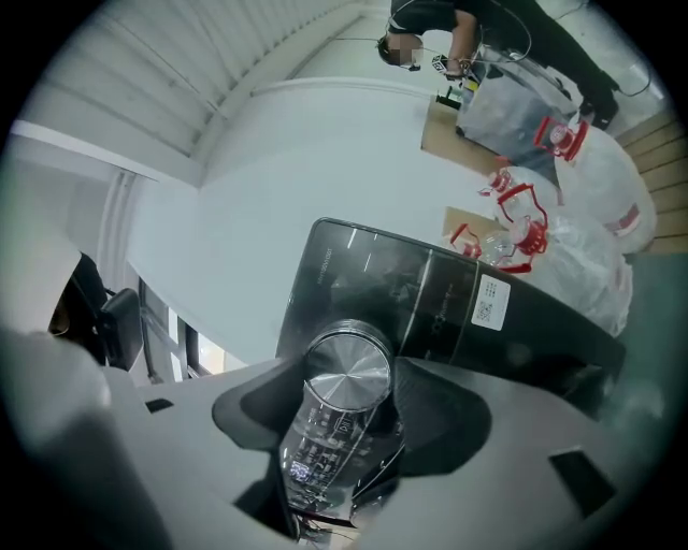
the dial at (347, 370) distance from the spot at (443, 221) ... 103.9 cm
the spot at (460, 177) distance from the spot at (357, 149) ... 71.6 cm
the spot at (225, 170) distance from the spot at (474, 184) ... 197.0 cm
the spot at (392, 385) distance from the spot at (242, 276) ... 125.0 cm
farthest of the spot at (357, 149) and the dial at (347, 370) ... the spot at (357, 149)
distance from camera to the spot at (460, 177) ... 84.4 cm
